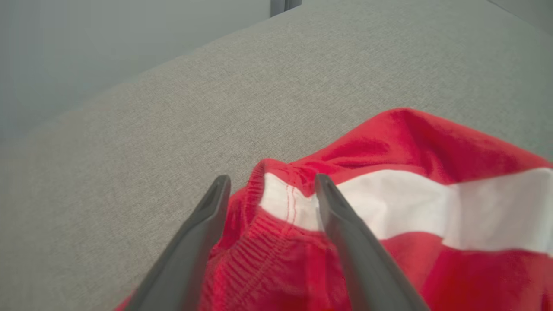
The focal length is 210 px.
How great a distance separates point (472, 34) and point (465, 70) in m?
0.084

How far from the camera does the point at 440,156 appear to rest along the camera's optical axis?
12.3 centimetres

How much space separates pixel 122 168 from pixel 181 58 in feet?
0.469

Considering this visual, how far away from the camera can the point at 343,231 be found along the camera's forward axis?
0.240ft

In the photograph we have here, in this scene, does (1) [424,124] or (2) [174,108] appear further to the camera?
(2) [174,108]

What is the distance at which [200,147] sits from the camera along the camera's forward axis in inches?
6.77

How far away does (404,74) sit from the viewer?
0.213 meters

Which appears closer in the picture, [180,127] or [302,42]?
[180,127]

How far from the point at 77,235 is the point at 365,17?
0.367 m

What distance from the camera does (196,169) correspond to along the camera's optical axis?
0.163 meters

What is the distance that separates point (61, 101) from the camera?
39.9 centimetres

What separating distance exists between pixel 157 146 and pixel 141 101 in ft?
0.207

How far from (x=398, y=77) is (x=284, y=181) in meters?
0.184

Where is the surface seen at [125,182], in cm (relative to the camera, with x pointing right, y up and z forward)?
(-11.5, -1.3, 15.9)

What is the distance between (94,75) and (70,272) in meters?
0.437

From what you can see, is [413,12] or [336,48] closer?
[336,48]

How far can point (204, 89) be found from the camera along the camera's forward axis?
0.205m

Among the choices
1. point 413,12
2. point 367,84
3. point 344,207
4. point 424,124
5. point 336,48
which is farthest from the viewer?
point 413,12

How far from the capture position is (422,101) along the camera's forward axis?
0.643ft

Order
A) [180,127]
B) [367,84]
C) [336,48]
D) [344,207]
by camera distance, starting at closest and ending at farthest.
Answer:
1. [344,207]
2. [180,127]
3. [367,84]
4. [336,48]

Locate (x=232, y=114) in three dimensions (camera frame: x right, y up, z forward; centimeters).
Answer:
(-3.9, 4.5, 18.7)

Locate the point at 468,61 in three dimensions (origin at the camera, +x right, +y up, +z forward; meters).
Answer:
(0.215, 0.117, 0.228)

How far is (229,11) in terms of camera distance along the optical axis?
492mm
